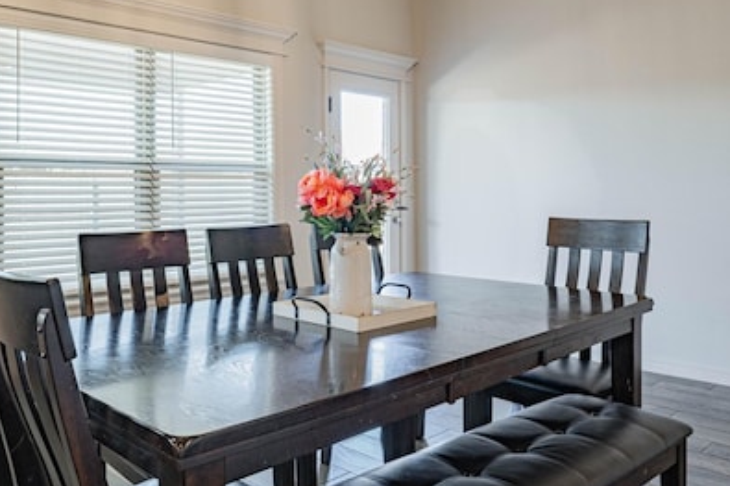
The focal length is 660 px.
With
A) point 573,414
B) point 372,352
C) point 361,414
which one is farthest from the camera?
point 573,414

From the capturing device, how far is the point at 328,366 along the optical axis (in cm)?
155

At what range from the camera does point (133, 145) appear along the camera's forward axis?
358cm

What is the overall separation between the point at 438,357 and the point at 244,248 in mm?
1218

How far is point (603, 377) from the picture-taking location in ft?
8.51

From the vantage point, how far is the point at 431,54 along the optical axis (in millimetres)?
5344

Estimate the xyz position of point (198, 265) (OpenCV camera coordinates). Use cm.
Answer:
(-102, 13, 396)

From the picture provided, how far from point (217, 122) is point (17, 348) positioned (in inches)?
121

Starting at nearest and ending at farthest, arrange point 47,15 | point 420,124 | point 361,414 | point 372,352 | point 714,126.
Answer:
point 361,414 < point 372,352 < point 47,15 < point 714,126 < point 420,124

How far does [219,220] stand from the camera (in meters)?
4.10

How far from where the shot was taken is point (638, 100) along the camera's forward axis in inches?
173

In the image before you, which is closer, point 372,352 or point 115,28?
point 372,352

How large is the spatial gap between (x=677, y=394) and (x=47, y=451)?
3633 millimetres

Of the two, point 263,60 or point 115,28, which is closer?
point 115,28

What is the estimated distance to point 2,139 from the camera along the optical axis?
9.89ft

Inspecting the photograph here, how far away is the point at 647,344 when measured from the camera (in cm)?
446

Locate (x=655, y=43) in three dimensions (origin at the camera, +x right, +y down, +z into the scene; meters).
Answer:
(1.79, -1.25, 4.30)

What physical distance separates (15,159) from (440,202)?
325 centimetres

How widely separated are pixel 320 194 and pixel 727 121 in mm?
3153

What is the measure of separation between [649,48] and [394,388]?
12.0 ft

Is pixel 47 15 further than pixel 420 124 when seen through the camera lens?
No

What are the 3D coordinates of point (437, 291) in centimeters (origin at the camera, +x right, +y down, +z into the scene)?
(27, 18, 264)

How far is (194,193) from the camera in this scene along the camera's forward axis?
394cm
